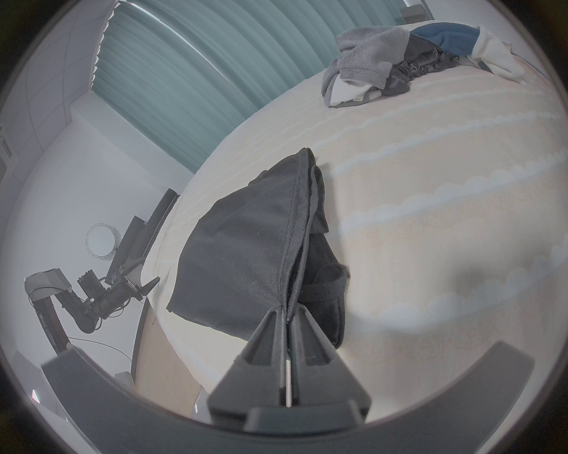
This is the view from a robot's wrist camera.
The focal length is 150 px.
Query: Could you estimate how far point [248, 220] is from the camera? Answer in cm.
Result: Looks like 17.7 cm.
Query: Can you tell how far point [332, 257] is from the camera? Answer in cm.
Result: 11.4 cm from the camera.
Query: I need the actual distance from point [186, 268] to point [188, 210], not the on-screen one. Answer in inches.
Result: The distance is about 15.9 in.
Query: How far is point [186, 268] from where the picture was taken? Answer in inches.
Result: Maybe 9.4 in.
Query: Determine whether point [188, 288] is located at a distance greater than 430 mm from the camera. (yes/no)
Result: no
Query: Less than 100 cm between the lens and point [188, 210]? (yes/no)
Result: yes
